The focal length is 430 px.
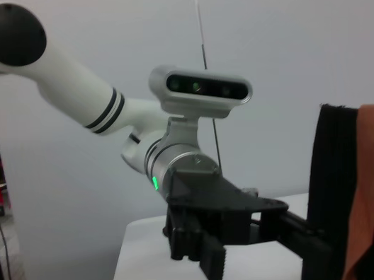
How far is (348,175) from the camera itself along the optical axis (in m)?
0.24

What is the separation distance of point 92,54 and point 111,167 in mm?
223

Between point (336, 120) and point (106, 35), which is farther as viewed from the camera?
point (106, 35)

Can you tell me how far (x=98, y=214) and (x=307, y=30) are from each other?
54.7 cm

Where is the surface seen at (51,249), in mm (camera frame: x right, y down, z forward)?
(-272, 220, 877)

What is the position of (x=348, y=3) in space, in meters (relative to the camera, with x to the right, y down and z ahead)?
(0.307, -0.260, 0.817)

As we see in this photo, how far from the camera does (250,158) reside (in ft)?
2.76

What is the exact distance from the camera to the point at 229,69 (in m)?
0.82

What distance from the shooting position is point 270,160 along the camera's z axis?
84.4 centimetres

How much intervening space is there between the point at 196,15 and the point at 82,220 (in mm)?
463

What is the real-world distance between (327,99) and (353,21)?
0.16 metres

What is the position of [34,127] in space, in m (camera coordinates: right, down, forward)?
(-0.297, -0.024, 0.844)

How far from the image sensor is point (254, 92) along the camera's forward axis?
2.717ft

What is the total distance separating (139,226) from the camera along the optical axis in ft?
2.72

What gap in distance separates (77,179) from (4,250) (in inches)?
65.06

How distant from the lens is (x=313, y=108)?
2.743 feet

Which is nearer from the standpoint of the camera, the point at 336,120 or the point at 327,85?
the point at 336,120

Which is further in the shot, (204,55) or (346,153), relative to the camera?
(204,55)

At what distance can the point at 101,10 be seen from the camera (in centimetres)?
79.7

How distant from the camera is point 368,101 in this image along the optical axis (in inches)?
33.03

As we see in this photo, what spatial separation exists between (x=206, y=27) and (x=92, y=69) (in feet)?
0.76
